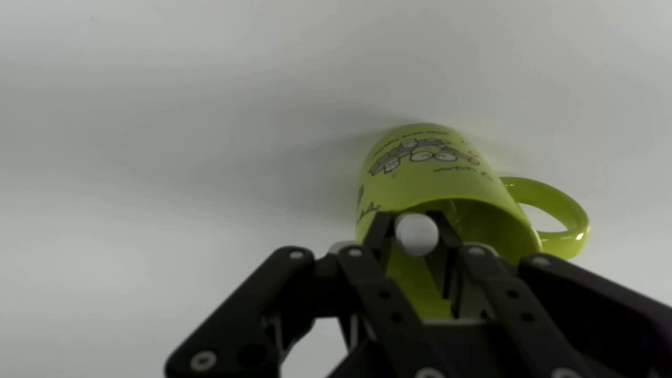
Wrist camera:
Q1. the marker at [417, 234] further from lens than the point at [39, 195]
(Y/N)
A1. N

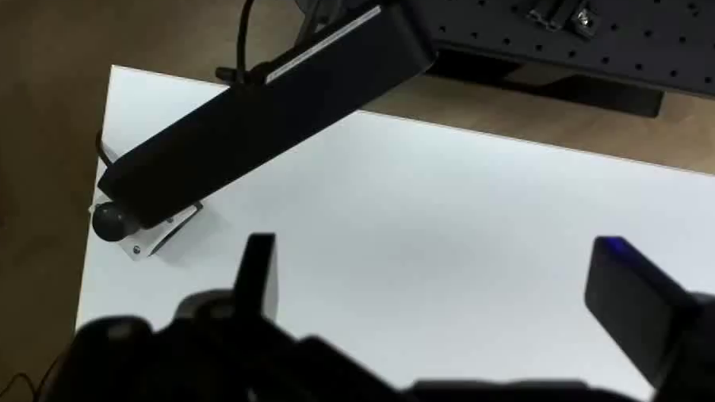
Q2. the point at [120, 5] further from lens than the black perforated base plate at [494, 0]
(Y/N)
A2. Y

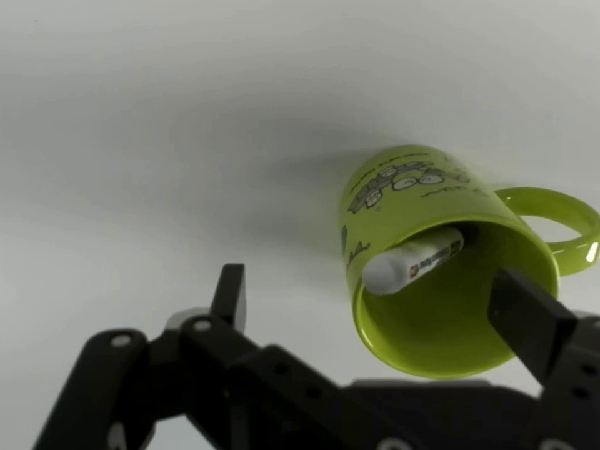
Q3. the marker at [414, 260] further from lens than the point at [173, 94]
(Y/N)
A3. N

